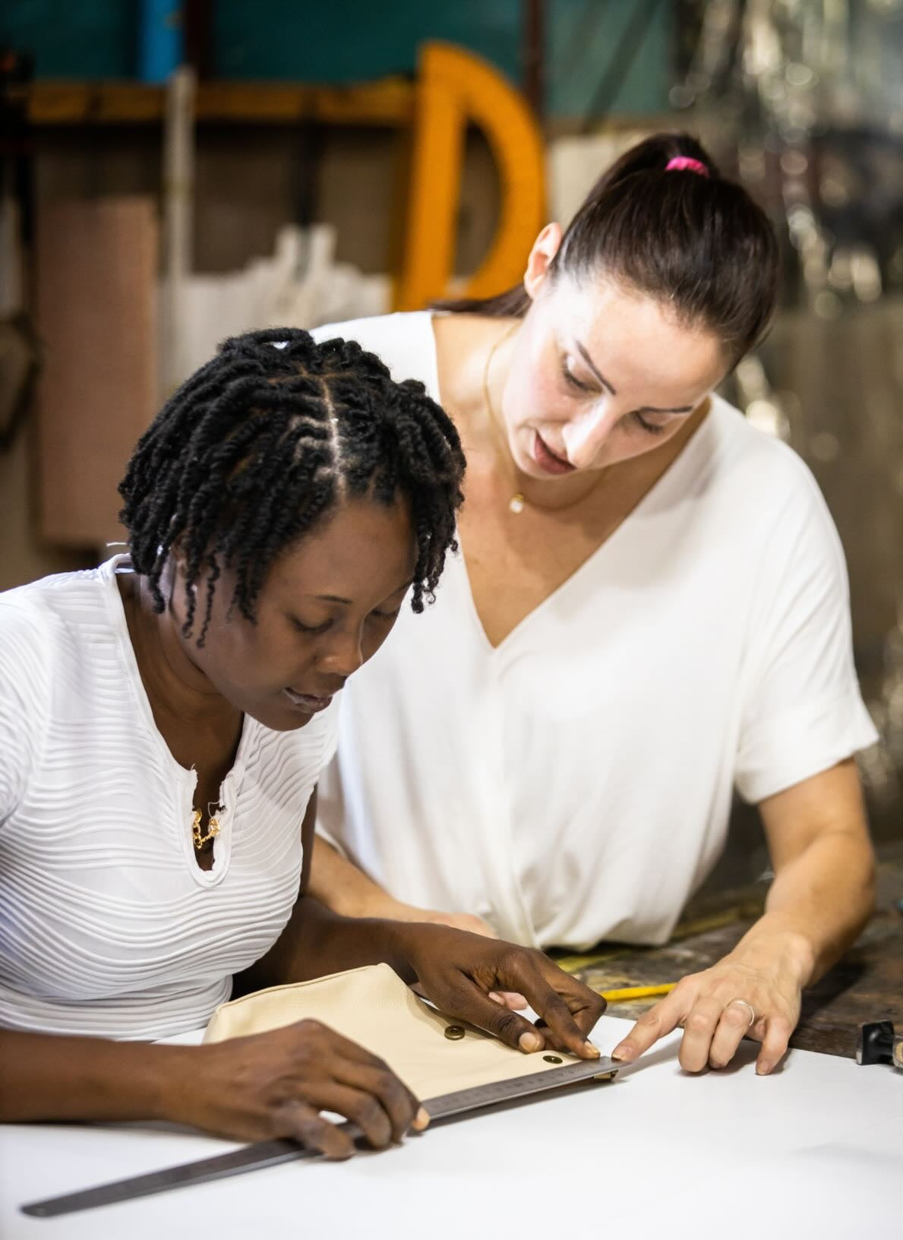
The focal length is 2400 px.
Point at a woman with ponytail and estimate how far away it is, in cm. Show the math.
Position in the image: (617, 625)
Edge pixels: (617, 164), (624, 1057)
Span in pixels = √((624 - 617)² + (1057 - 164)²) = 893 px
Actual span ≈ 67.1 cm
Depth = focal length × actual span / span in pixels = 2400 × 67.1 / 893 = 180.3 cm
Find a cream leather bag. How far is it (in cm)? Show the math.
Position in the image: (383, 1028)
Edge pixels: (223, 1006), (576, 1061)
Span in pixels = √((576 - 223)² + (1061 - 1006)²) = 357 px
Actual span ≈ 22.2 cm
Depth = focal length × actual span / span in pixels = 2400 × 22.2 / 357 = 149.2 cm
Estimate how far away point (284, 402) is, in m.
1.416
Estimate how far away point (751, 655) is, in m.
1.815
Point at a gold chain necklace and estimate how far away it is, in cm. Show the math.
Position in the image: (503, 443)
Edge pixels: (486, 356), (547, 510)
Span in pixels = √((547 - 486)² + (510 - 356)²) = 166 px
Actual span ≈ 12.7 cm
Depth = focal length × actual span / span in pixels = 2400 × 12.7 / 166 = 183.6 cm
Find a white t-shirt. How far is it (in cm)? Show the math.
Position in the image: (602, 700)
Edge pixels: (384, 883), (825, 511)
Span in pixels = √((825 - 384)² + (883 - 511)²) = 577 px
Actual span ≈ 43.5 cm
Depth = focal length × actual span / span in pixels = 2400 × 43.5 / 577 = 180.9 cm
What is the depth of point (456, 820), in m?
1.802
